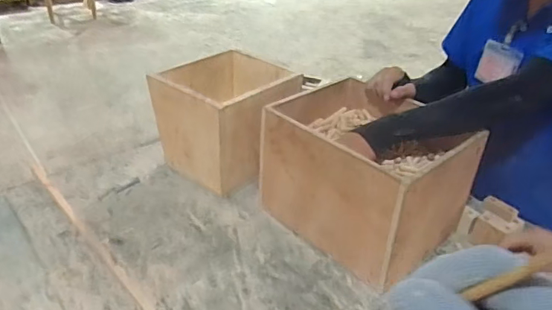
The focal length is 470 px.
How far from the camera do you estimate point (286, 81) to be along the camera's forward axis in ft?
3.34

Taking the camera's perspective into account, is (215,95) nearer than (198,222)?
No

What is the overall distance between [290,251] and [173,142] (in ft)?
1.22

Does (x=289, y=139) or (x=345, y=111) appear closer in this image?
(x=289, y=139)

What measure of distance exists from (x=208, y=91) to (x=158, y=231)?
15.49 inches

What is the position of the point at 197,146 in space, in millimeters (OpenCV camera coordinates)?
(-167, -19, 1003)

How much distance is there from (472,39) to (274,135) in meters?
0.53

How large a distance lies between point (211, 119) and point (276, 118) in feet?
0.42

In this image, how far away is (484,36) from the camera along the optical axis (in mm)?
1031

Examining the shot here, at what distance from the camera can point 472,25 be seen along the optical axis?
1.08 metres

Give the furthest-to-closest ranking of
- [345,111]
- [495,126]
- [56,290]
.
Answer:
[345,111]
[495,126]
[56,290]

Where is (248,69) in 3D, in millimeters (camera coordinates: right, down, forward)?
(-67, -210, 1151)

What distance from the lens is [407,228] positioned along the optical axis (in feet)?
2.57

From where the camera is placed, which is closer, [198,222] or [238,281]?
[238,281]

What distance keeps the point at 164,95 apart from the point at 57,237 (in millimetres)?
354

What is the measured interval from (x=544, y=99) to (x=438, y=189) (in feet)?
0.88

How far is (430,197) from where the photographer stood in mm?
795

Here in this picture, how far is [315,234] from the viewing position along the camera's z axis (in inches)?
36.07

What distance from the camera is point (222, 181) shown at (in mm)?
1017

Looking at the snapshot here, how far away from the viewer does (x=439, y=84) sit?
116.4 cm

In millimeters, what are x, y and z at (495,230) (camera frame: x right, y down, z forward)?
(420, 145, 903)

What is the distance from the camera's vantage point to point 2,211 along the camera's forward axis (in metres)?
0.96

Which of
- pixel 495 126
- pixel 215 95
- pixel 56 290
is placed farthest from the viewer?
pixel 215 95
